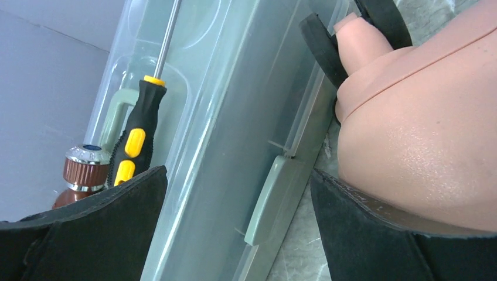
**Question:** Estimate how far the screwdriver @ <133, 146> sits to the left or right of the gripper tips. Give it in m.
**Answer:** Left: 0.082m.

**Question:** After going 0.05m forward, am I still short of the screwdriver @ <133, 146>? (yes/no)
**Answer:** No.

